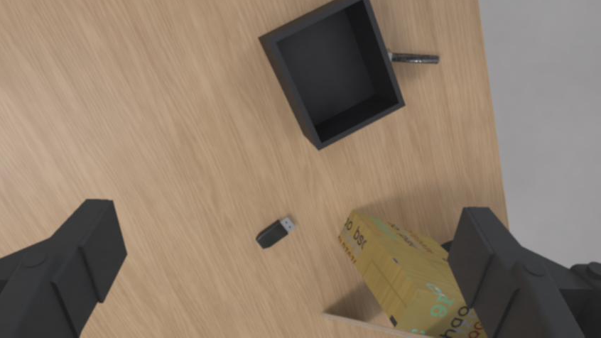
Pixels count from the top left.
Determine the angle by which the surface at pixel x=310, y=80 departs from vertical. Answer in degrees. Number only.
90
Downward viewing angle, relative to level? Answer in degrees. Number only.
67
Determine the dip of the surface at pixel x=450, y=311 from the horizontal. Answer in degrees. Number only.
0
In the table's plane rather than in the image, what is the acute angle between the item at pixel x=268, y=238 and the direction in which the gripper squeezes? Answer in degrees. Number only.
35
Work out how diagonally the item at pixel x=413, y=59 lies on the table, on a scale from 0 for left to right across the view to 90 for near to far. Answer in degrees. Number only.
4
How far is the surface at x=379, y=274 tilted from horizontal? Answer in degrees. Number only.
90
